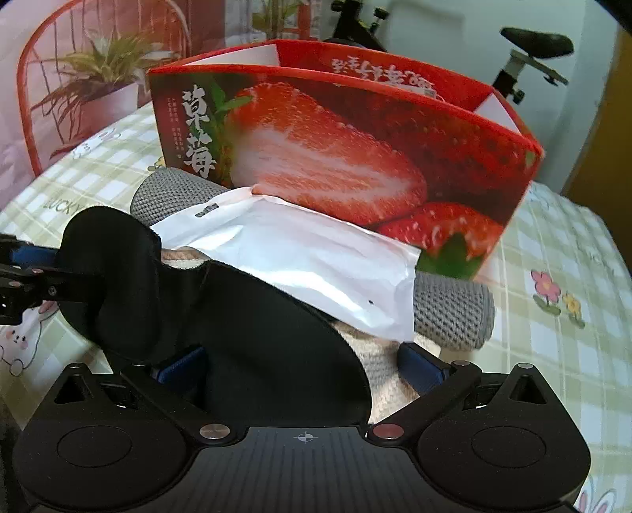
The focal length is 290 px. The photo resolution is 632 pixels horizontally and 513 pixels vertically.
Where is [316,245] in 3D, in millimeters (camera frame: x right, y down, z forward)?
(8, -18, 175)

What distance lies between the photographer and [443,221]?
179 millimetres

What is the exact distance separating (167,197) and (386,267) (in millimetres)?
177

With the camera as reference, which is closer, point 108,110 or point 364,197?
point 364,197

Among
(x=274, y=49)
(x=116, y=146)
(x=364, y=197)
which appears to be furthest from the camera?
(x=116, y=146)

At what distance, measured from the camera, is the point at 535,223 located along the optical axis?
282mm

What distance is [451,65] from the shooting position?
85.9cm

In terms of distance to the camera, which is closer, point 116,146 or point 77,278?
point 77,278

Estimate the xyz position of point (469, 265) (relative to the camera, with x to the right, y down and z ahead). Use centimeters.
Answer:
(12.2, -0.7, 19.3)

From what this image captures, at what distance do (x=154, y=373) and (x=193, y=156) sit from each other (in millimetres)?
215

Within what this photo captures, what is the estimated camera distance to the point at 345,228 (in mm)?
204

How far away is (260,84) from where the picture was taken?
0.541 feet

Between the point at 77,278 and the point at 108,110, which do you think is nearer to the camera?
the point at 77,278

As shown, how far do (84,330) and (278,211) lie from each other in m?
0.164

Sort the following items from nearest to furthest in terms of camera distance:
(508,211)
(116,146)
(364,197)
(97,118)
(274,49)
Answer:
(508,211), (364,197), (274,49), (116,146), (97,118)

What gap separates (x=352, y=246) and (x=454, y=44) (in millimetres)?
1234

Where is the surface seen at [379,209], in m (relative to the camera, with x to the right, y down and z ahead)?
(0.053, -0.046, 0.198)

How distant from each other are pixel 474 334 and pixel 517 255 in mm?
168

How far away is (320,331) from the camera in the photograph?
0.120 m

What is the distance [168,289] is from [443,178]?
171mm

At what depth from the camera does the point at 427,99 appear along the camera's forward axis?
12.9 centimetres

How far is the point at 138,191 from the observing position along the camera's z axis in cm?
22.3

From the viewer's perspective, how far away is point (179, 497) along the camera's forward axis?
36 millimetres
